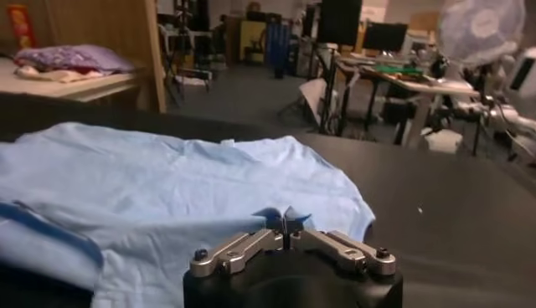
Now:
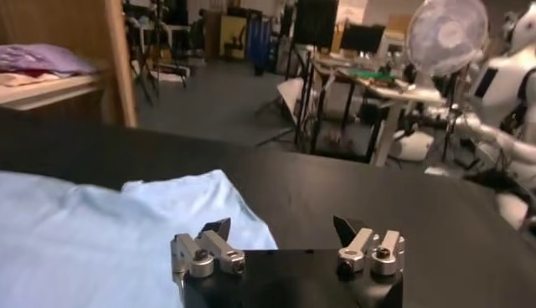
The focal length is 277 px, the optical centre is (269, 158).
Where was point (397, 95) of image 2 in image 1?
[427, 88]
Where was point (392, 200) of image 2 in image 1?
[436, 177]
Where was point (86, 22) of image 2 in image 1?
[123, 25]
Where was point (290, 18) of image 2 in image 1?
[312, 18]
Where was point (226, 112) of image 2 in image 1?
[249, 113]
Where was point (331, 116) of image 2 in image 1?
[353, 117]
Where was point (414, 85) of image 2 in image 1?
[445, 79]
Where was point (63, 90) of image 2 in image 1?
[106, 87]
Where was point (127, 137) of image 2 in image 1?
[173, 122]
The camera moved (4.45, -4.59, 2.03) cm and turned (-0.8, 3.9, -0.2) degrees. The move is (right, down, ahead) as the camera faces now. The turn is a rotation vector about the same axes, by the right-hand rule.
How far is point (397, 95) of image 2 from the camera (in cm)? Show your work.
Match in image 1: (427, 88)
Lens distortion: small
Corrected for the turn = (427, 88) rotated by (0.8, -3.9, 0.2) degrees = (404, 87)
Disparity in y = 87 - 95 = -8 px, too small to triangulate
Depth ≈ 134.4 cm
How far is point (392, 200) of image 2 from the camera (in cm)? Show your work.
Match in image 1: (436, 177)
Lens distortion: small
Corrected for the turn = (436, 177) rotated by (0.8, -3.9, 0.2) degrees = (411, 173)
Disparity in y = 173 - 200 = -27 px
Pixels from centre = 173 - 158 = 15 px
Depth = (focal length · move down - pixels from centre · move ahead) / disparity = (277 · (-4.59) - 15 · 2.03) / (-27) = (-1271.43 - 30.45) / (-27) = -1301.88 / (-27) = 48.2 cm
